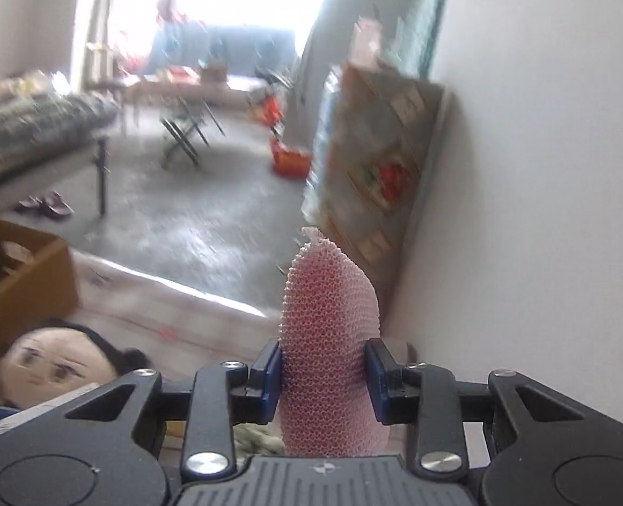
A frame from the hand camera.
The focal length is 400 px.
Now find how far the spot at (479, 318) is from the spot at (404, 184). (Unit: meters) 0.444 meters
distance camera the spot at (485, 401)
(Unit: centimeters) 8.8 centimeters
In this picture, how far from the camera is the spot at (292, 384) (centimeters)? 12.8 centimeters
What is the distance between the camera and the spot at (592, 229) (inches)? 6.9 inches
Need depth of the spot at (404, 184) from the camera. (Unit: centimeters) 72.1 centimeters
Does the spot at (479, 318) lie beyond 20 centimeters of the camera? yes
